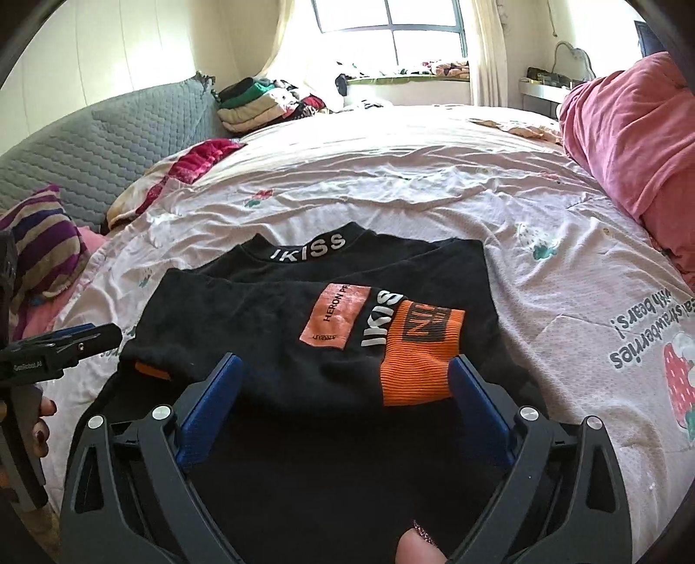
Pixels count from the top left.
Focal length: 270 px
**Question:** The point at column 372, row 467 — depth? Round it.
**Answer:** 5 in.

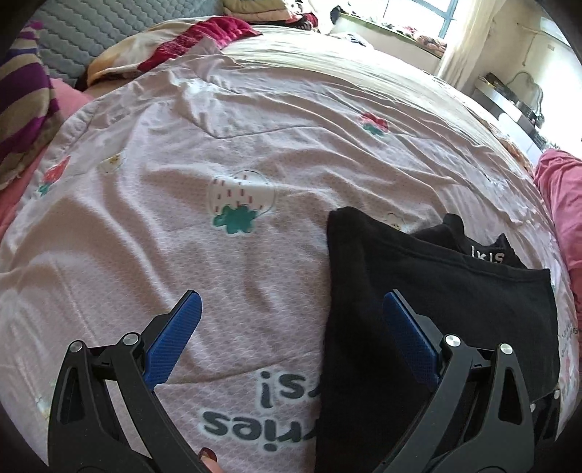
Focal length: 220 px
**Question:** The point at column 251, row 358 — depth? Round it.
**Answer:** 5 in.

